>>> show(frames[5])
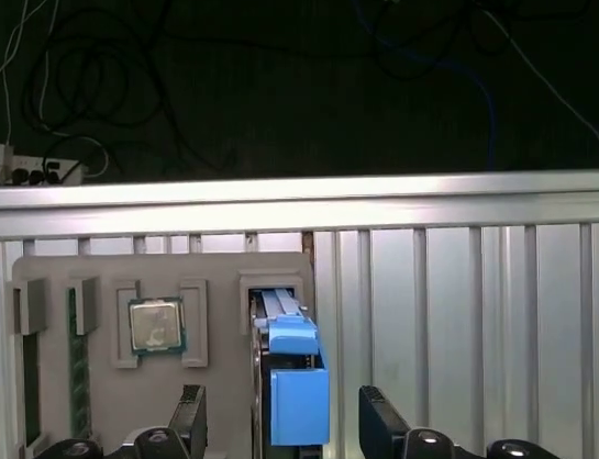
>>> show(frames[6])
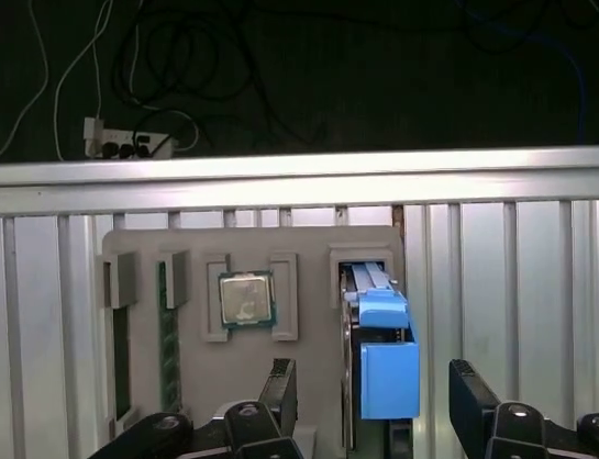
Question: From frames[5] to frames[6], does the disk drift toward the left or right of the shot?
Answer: Right

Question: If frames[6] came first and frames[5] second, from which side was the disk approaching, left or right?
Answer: Right

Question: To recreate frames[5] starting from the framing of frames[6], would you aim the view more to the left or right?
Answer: Right

